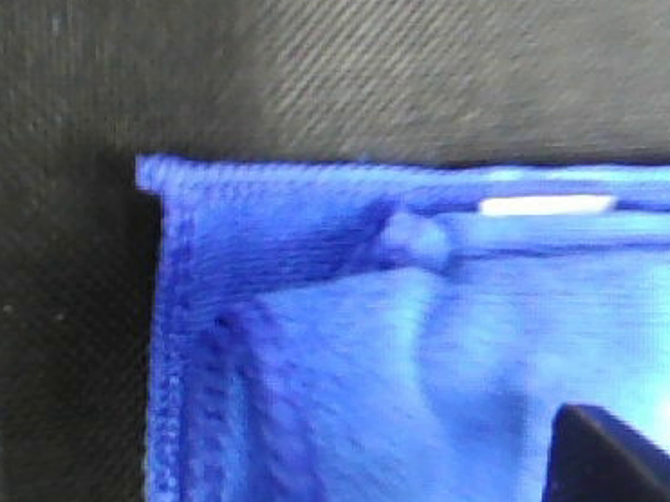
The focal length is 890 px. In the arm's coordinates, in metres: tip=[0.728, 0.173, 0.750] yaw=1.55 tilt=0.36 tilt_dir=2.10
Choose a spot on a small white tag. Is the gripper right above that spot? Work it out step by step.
Small white tag: pixel (548, 204)
Spot straight below the gripper: (274, 471)
Offset right in the image ≈ 0.054 m
Offset up in the image ≈ 0.032 m
Image right, in the arm's axes = (cos(yaw), sin(yaw)) = (cos(1.55), sin(1.55)) = (0.021, 1.000)
Image up, in the arm's axes = (-sin(yaw), cos(yaw)) = (-1.000, 0.021)
Move = offset right * image right + offset up * image up = 0.054 * (0.021, 1.000) + 0.032 * (-1.000, 0.021) = (-0.031, 0.055) m
Goal = tip + move = (0.728, 0.173) + (-0.031, 0.055) = (0.697, 0.228) m
Distance to move = sqrt((-0.031)^2 + 0.055^2) = 0.063 m
Lined up (within 0.02 m)? 0.063 >= 0.02, so no
